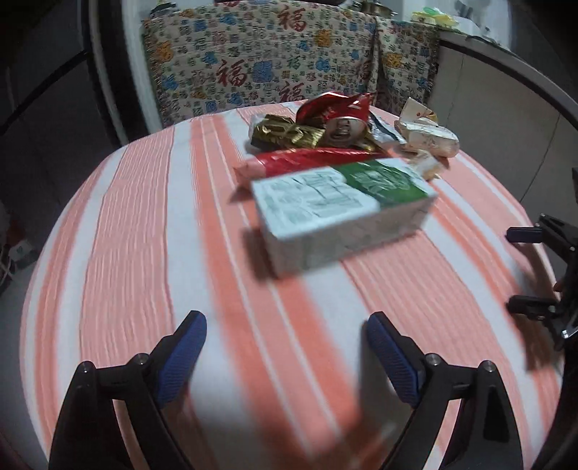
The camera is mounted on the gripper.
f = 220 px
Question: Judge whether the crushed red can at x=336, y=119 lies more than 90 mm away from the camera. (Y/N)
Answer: Y

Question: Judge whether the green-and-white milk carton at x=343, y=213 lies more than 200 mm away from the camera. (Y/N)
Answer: N

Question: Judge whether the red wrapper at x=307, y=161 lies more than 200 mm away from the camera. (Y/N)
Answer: N

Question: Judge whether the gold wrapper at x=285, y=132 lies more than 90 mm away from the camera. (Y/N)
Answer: Y

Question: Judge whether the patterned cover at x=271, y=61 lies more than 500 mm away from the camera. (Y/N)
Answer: Y

